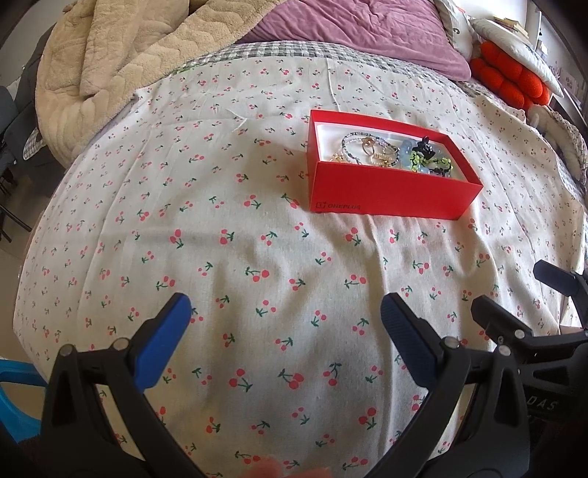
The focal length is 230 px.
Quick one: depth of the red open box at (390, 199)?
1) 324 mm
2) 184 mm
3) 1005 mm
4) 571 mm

2

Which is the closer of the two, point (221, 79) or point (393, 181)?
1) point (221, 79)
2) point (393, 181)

2

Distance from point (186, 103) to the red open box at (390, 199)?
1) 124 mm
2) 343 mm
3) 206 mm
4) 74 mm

2

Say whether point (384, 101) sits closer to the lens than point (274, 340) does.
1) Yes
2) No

2

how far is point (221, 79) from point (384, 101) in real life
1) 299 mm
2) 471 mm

1

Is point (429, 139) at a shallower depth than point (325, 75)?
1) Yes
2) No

1

